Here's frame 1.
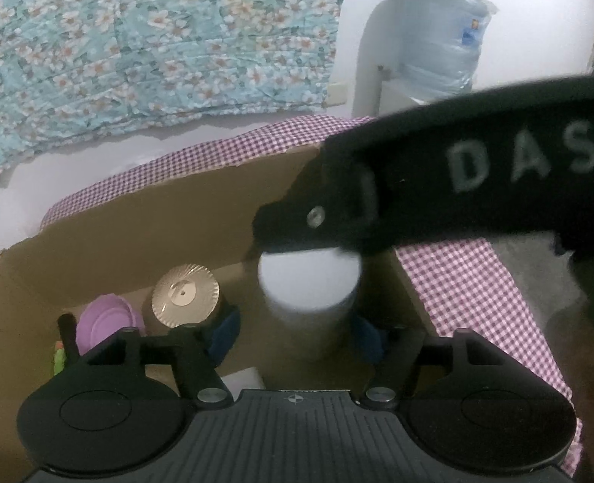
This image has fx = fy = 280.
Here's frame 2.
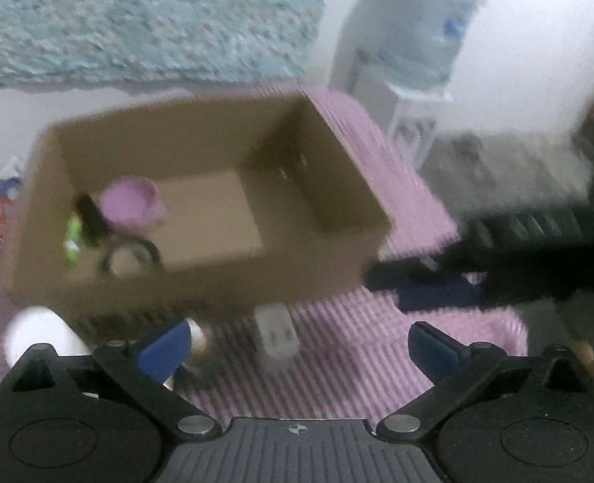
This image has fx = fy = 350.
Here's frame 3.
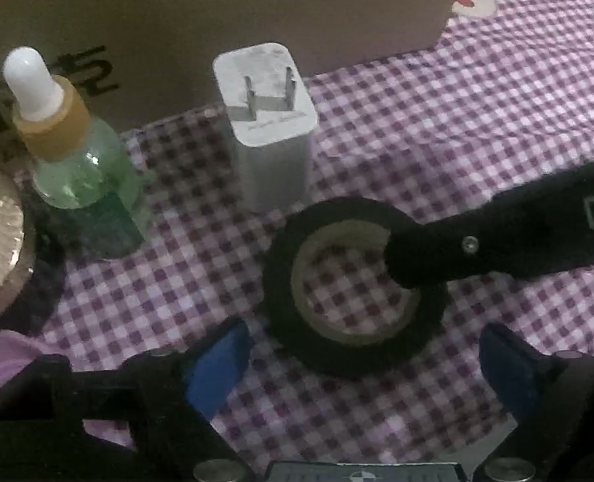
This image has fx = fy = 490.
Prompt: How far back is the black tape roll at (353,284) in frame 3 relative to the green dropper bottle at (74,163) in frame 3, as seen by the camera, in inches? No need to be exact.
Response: 2 in

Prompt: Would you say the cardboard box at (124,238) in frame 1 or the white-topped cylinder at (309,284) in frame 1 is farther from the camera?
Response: The cardboard box

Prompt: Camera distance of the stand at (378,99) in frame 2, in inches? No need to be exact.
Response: 42 in

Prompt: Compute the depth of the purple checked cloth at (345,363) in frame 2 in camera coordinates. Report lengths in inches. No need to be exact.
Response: 12 in

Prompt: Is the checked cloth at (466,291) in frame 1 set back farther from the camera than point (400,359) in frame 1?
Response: Yes

